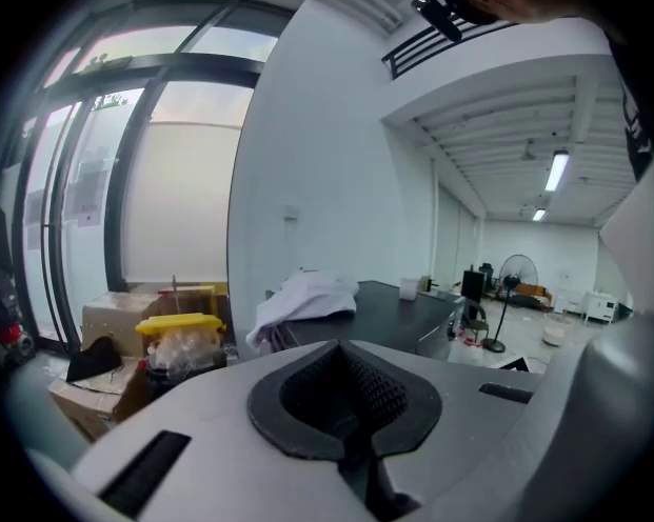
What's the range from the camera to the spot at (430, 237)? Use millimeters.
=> The spot at (430, 237) sits about 1902 millimeters away.
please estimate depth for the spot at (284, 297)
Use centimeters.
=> I'd estimate 43.6 centimeters.
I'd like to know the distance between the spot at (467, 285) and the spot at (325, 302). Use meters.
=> That's roughly 3.065 meters.
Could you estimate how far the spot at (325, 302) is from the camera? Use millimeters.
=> About 403 millimeters.
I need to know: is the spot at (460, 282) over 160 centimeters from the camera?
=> Yep
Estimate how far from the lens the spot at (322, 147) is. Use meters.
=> Estimated at 1.027 meters.
